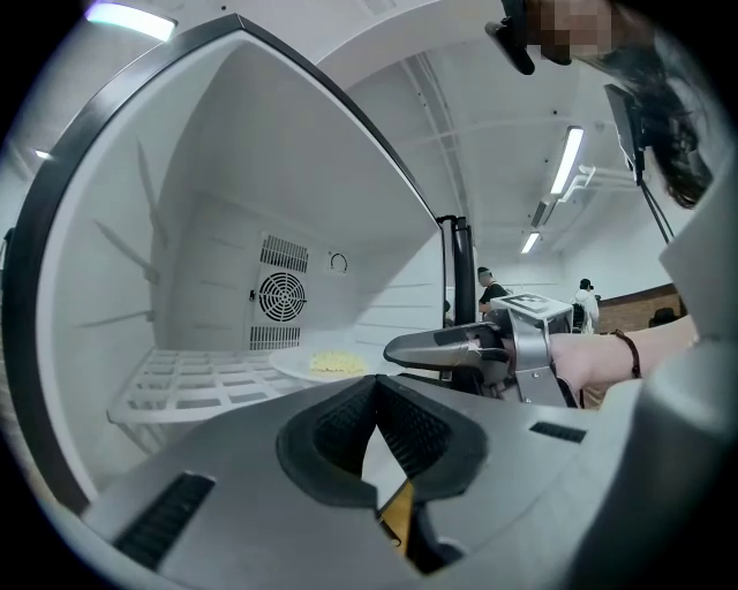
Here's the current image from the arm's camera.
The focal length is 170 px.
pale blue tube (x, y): not in this picture
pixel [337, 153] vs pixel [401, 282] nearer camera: pixel [337, 153]
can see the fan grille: true
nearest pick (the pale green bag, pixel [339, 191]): not found
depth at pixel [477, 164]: 206.8 centimetres
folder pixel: folder not found
